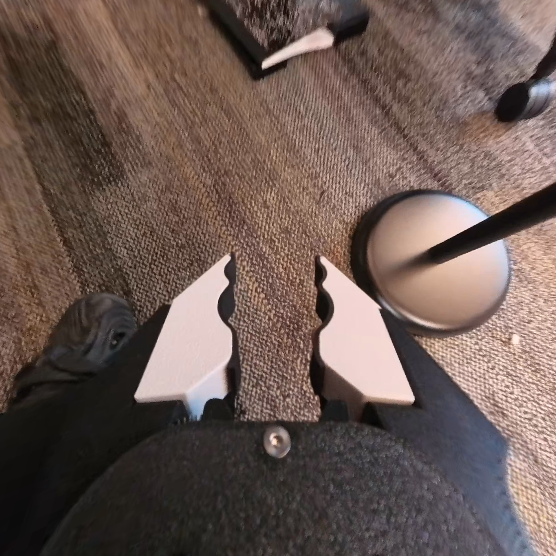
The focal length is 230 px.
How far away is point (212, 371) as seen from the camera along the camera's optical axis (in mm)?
68

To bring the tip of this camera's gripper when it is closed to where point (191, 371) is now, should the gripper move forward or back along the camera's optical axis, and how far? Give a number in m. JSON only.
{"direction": "back", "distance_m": 0.085}

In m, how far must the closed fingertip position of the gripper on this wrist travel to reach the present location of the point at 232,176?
0.326

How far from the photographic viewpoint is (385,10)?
50.4 cm

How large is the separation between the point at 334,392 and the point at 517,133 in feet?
2.151

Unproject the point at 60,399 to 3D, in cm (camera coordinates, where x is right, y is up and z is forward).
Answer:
(-24.1, -13.5, 25.9)

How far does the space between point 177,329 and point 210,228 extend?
1.126 feet

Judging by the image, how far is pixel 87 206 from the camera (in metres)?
0.407

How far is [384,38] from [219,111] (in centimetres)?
38.3

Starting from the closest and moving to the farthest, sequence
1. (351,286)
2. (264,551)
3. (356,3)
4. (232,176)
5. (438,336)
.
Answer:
(264,551)
(351,286)
(438,336)
(232,176)
(356,3)

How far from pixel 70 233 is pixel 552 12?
3.562 ft

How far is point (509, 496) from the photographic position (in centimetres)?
4.5

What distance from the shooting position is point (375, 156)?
0.431 m

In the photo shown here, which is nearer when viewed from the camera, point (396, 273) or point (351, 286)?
point (351, 286)

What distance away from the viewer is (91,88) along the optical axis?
0.457 metres

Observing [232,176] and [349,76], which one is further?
[349,76]

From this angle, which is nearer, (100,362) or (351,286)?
(351,286)

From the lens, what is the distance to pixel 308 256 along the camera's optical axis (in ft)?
1.282

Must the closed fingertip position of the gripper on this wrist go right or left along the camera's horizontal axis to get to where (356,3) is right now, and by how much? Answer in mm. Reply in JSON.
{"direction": "right", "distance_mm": 154}

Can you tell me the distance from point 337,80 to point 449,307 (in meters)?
0.472

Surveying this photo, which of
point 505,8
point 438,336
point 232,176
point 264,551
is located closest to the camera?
point 264,551

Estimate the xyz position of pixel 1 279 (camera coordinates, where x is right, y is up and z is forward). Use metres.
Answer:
(-0.450, -0.002, 0.380)

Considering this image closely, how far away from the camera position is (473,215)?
37.4 cm

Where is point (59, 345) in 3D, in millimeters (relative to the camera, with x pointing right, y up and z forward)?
(-259, -80, 276)

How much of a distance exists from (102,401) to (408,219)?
0.422 m

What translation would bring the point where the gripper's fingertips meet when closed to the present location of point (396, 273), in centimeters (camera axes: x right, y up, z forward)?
(18.1, -0.8, 20.2)

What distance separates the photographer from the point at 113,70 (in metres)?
0.466
